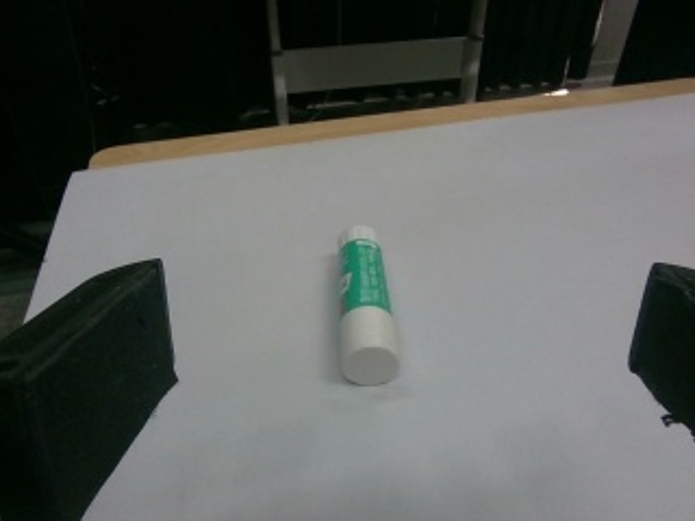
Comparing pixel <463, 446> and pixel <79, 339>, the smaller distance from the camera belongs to pixel <79, 339>.
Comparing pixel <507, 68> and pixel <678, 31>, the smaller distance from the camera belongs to pixel <678, 31>.
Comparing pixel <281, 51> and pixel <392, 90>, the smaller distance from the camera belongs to pixel <281, 51>.
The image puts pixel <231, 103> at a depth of 5.8 feet.
